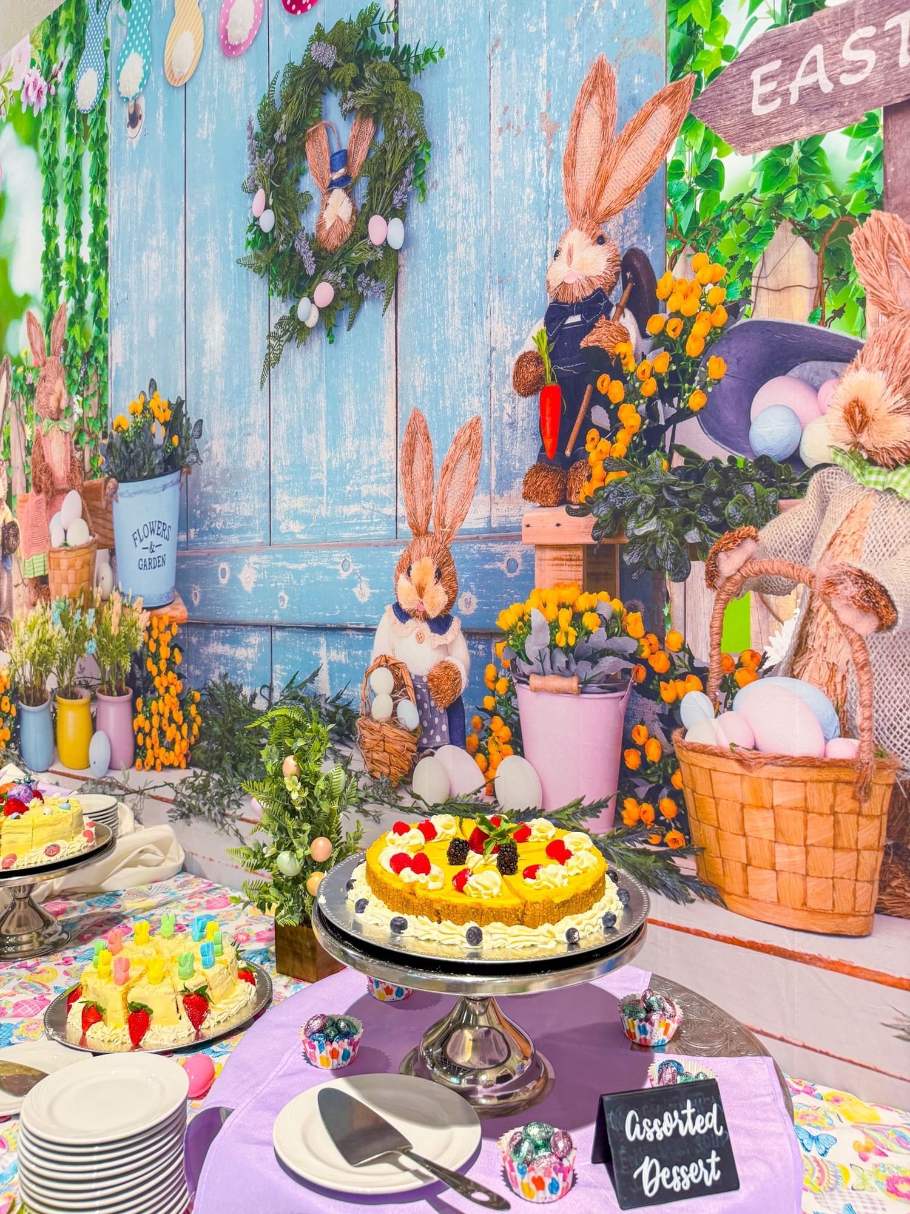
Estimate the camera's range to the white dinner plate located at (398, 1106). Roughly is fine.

The white dinner plate located at (398, 1106) sits about 1.3 m away.

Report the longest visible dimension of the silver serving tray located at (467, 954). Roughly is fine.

0.3 m.

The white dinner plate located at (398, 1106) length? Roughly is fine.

Approximately 0.2 m.

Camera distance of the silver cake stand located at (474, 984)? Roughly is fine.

The camera is 1.3 m from the silver cake stand located at (474, 984).

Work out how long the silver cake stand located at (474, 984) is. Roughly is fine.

close to 0.3 m

